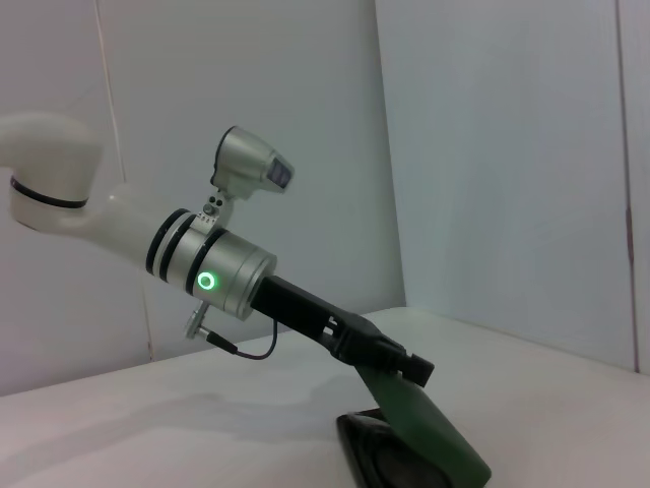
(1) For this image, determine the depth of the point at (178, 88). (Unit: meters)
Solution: about 0.786 m
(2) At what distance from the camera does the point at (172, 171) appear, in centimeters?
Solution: about 80.0 cm
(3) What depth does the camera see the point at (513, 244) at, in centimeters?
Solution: about 72.4 cm
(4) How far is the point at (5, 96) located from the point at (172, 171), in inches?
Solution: about 8.0 in
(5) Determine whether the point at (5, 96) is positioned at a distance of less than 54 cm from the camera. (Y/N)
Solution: N
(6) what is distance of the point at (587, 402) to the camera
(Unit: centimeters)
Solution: about 56.1 cm
